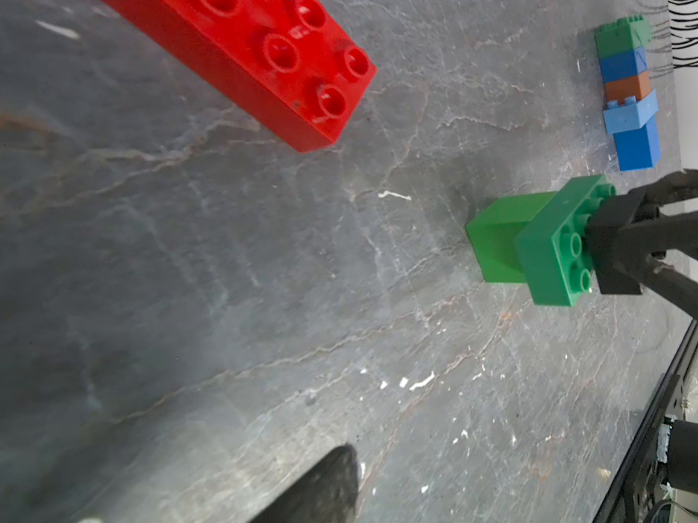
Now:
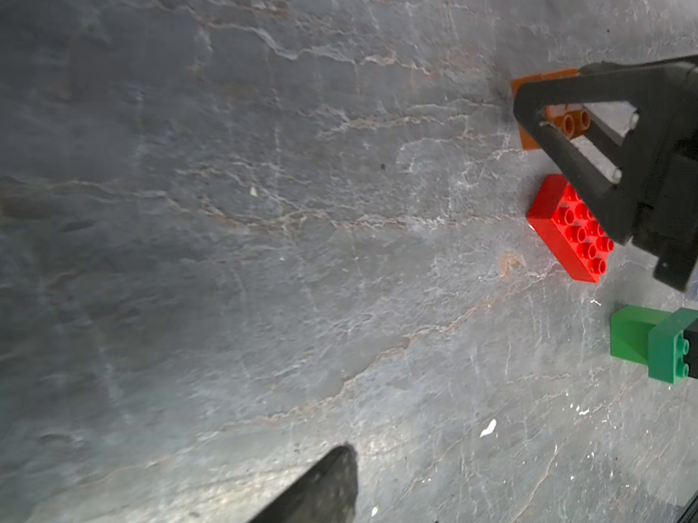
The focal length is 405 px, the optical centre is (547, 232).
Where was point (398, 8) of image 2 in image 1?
out of view
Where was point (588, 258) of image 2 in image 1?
[270, 89]
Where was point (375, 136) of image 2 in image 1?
out of view
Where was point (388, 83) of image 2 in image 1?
out of view
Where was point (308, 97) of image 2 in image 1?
out of view
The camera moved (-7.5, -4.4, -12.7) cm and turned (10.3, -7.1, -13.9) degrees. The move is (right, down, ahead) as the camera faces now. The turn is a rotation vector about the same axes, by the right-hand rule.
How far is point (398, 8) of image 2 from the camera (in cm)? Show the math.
Match in image 1: out of view, so can't triangulate
Estimated depth ≈ 16.2 cm
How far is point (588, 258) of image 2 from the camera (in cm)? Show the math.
Match in image 1: (270, 89)
Lens distortion: small, but non-square pixels can throw off triangulation
Estimated depth ≈ 24.5 cm
